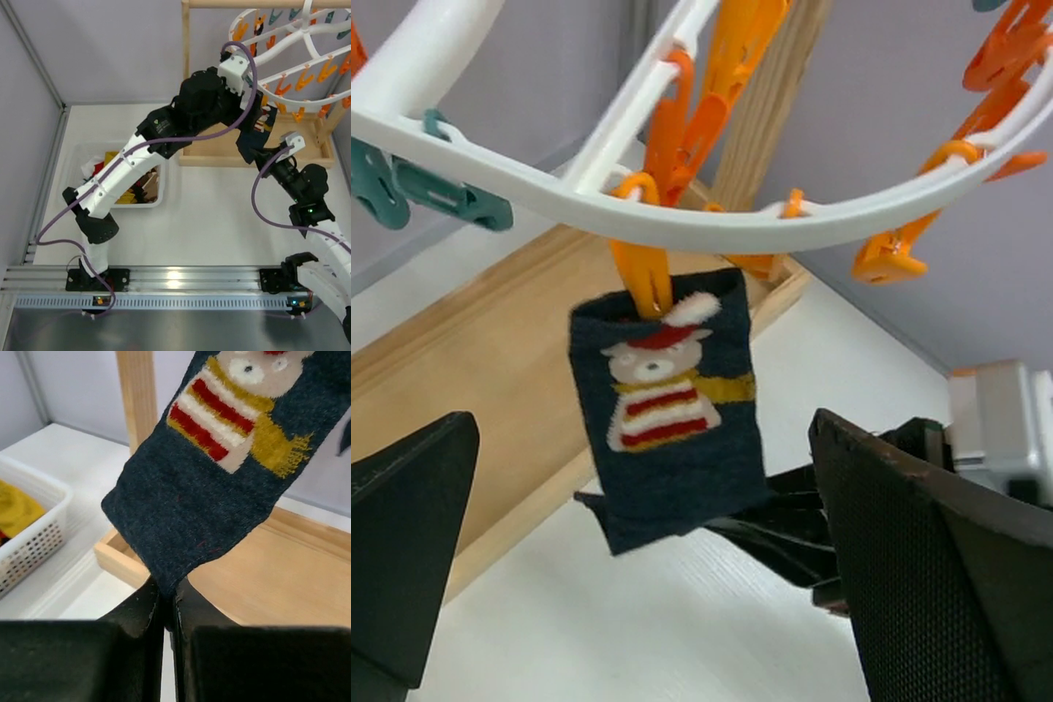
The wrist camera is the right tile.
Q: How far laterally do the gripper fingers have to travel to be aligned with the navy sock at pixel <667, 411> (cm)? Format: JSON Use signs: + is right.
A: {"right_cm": 1.4}
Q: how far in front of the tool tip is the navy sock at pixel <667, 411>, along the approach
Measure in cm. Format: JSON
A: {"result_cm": 6.1}
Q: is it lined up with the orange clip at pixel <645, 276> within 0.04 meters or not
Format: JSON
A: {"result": true}
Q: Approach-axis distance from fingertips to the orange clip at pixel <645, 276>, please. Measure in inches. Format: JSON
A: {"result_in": 3.1}
